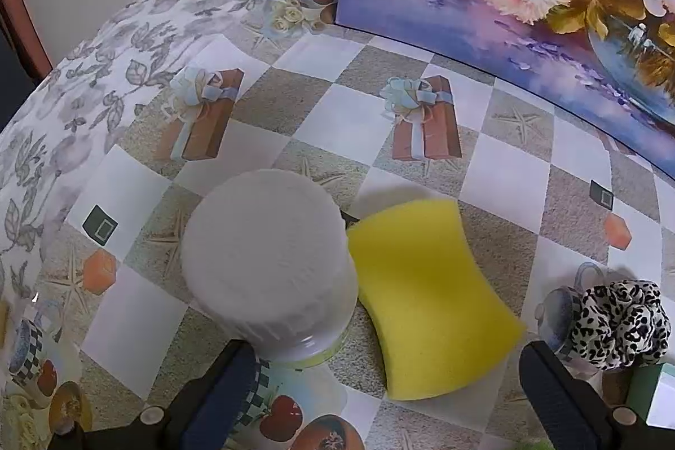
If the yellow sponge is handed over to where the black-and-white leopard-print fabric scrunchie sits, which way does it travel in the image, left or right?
Right
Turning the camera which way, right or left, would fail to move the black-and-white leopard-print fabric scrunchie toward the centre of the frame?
Left
